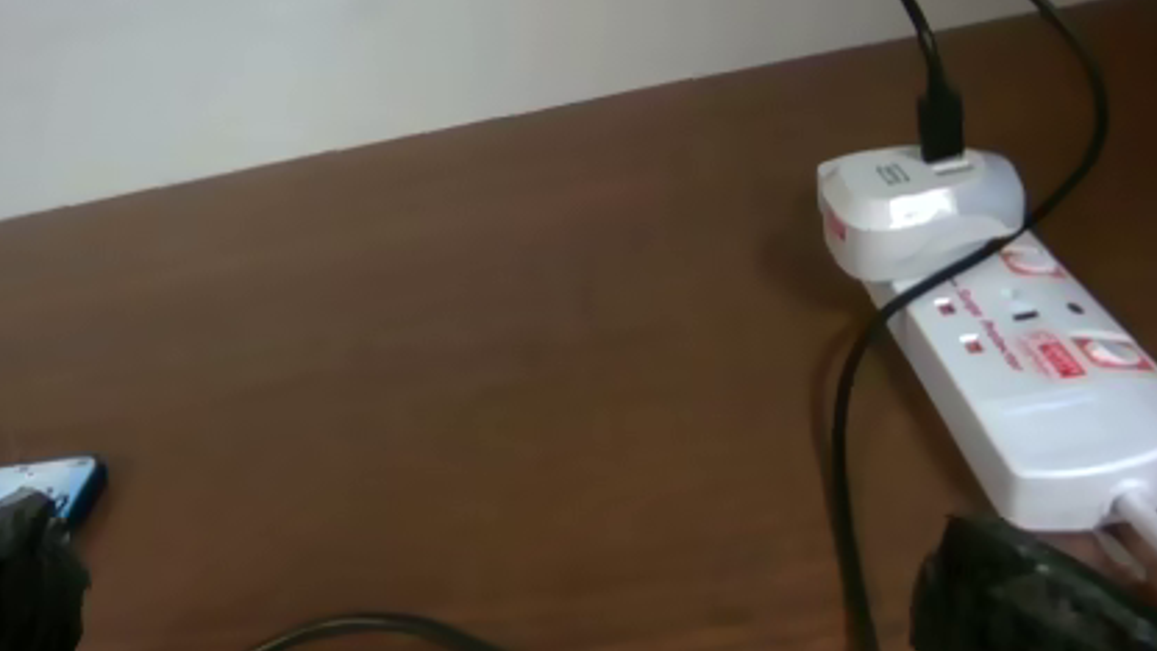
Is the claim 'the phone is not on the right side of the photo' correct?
yes
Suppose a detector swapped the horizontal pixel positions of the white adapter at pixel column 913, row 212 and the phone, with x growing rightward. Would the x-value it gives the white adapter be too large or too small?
too small
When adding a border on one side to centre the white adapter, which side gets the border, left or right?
right
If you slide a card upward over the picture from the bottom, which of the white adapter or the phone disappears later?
the white adapter
